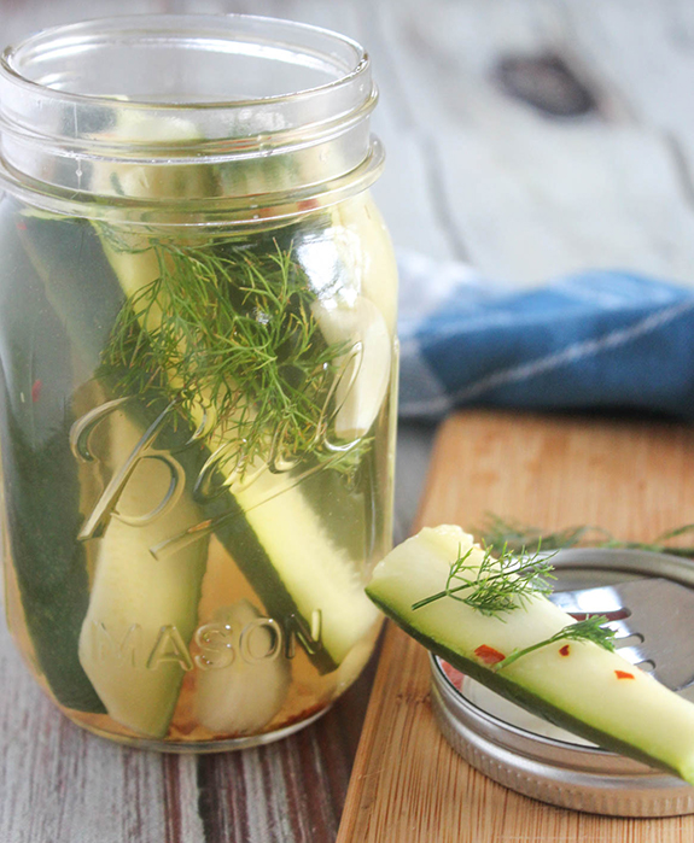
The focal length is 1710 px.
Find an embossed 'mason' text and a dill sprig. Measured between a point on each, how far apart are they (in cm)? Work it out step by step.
Embossed 'mason' text: at (204, 643), depth: about 42.4 cm
Dill sprig: at (229, 350), depth: about 40.0 cm
Difference in the image plane: about 7.2 cm
Depth difference = 42.4 - 40.0 = 2.4 cm
Distance = sqrt(difference in the image plane^2 + depth difference^2) = sqrt(7.2^2 + 2.4^2) = 7.6 cm
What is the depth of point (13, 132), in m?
0.410
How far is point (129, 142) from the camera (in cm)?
39.0
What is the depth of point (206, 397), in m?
0.405
